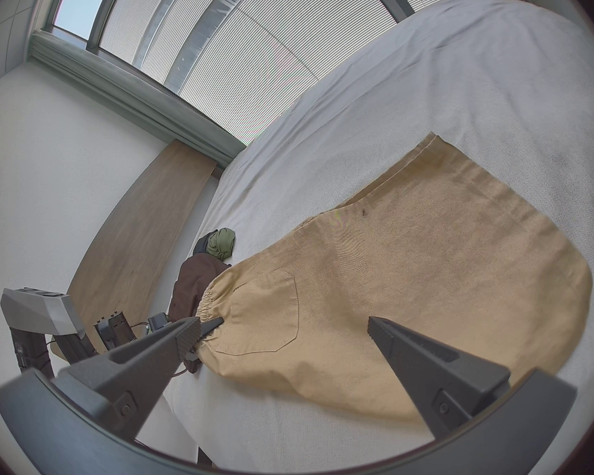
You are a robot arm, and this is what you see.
1. Depth estimate for pixel (314, 140), please. (in mm) Number only.
437
2. What's the straight distance from pixel (294, 181) over to pixel (373, 322)? (in mm) Number only.
368
3. What distance is pixel (373, 322) from the camera at? (in mm) Number only.
92
